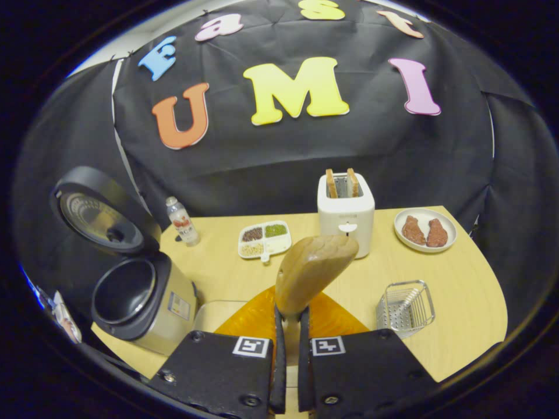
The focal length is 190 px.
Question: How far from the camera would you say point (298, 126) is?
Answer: 60.9 cm

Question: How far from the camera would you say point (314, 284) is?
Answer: 8.3 cm

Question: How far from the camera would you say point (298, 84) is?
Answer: 52.9 cm

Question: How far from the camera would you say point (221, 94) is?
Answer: 58.3 cm

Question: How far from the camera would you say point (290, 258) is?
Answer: 8.6 cm

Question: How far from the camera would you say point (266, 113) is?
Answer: 60.6 cm

